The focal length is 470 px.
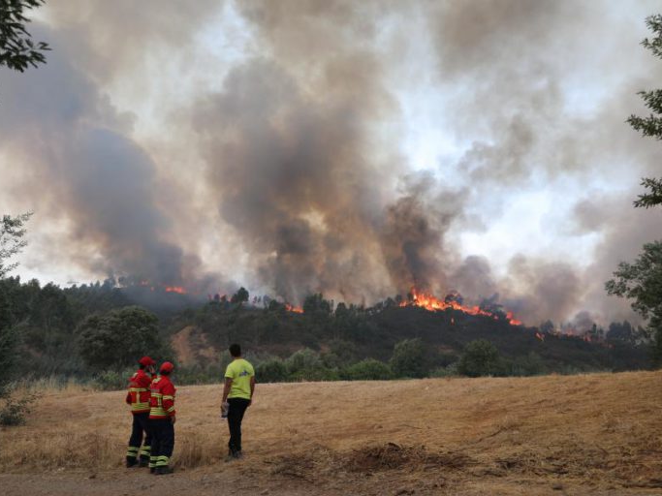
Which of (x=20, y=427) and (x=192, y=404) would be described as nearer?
(x=20, y=427)

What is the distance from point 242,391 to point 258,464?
1553 mm

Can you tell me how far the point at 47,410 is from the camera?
69.2ft

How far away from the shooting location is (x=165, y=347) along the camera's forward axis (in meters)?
54.3

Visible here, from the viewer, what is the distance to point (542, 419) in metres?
11.9

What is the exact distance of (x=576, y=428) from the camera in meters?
10.6

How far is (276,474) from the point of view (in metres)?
8.75

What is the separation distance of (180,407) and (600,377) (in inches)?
703

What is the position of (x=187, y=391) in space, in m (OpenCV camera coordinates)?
(-8.14, 8.15, 26.47)

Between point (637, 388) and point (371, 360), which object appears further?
point (371, 360)

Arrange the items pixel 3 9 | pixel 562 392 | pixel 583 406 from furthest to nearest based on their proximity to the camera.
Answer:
pixel 562 392, pixel 583 406, pixel 3 9

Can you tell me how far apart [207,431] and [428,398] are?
336 inches

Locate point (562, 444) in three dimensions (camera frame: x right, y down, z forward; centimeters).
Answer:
(460, 390, 945)

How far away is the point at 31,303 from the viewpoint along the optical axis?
57.7 ft

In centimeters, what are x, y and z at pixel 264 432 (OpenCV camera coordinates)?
(-206, 566, 1438)

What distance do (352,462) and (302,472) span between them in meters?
1.02

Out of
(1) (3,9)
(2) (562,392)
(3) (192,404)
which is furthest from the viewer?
(3) (192,404)

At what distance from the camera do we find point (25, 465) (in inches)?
400

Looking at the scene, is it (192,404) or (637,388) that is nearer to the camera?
(637,388)

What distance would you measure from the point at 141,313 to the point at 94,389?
24293 millimetres

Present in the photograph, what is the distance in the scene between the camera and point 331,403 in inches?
799

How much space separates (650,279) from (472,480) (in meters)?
28.6

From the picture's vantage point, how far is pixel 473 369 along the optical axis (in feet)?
211
